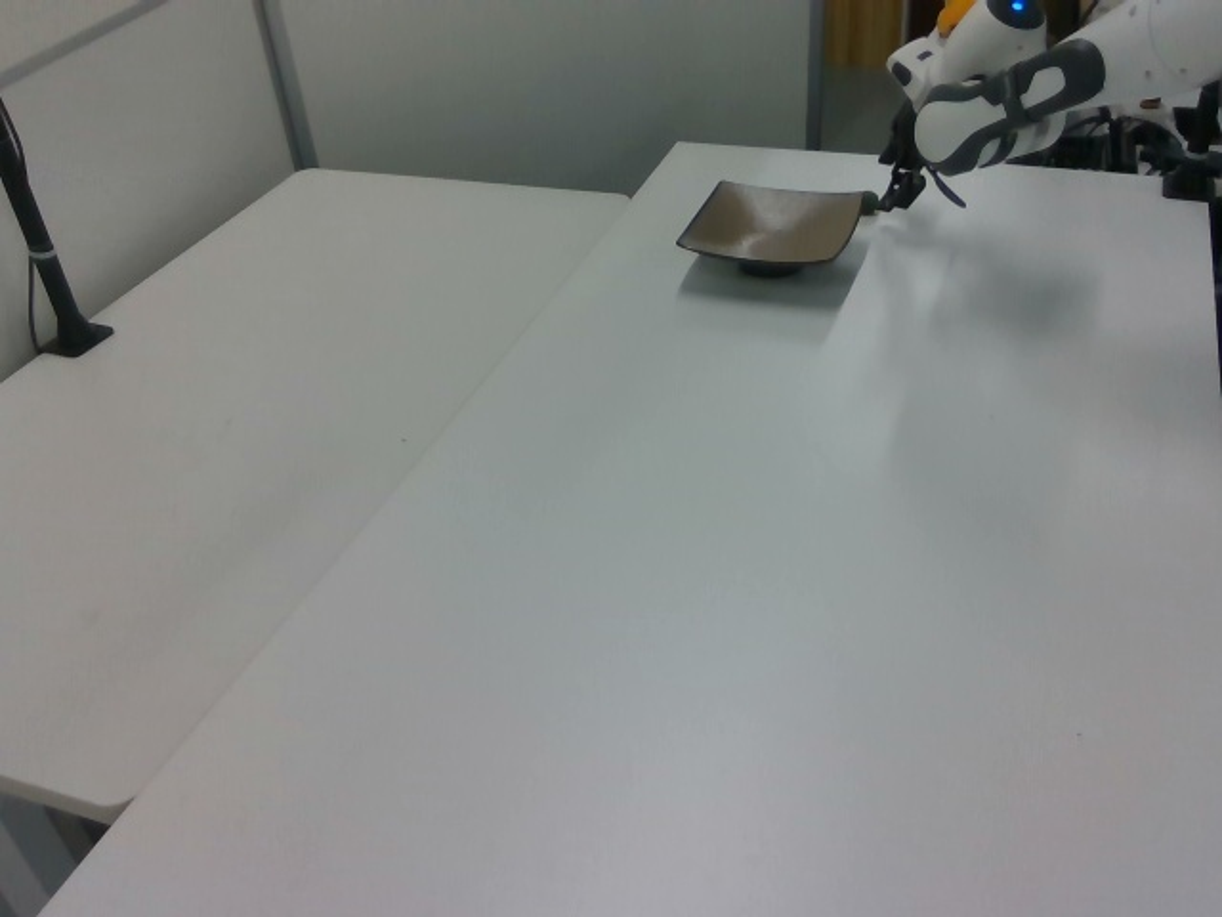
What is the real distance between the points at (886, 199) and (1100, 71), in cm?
46.7
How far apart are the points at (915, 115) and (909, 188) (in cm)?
9.5
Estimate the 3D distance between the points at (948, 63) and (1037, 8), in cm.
11.2
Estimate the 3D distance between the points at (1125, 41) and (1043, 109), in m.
0.100
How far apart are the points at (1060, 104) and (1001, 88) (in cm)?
7.3
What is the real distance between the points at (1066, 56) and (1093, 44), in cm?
2.6
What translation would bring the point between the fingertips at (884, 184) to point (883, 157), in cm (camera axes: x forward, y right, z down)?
0.6, -0.1, -3.9
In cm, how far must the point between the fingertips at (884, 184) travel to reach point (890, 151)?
4.5
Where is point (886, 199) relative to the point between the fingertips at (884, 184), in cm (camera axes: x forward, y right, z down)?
-3.8, -0.6, 3.0
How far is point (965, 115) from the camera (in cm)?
127.5
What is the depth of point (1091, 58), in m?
1.140
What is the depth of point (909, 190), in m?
1.537
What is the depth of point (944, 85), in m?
1.402
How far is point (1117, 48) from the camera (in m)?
1.128
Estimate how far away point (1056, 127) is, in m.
1.334
